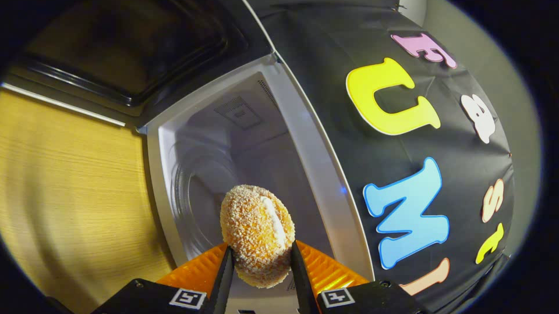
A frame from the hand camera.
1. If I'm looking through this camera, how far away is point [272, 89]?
18.8 centimetres
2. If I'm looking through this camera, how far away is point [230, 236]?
11.9 centimetres
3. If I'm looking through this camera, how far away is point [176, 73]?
16.5 centimetres
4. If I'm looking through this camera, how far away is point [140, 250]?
15.6 centimetres
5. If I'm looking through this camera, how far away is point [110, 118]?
15.9 centimetres
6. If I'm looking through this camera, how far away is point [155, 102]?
18.4 centimetres
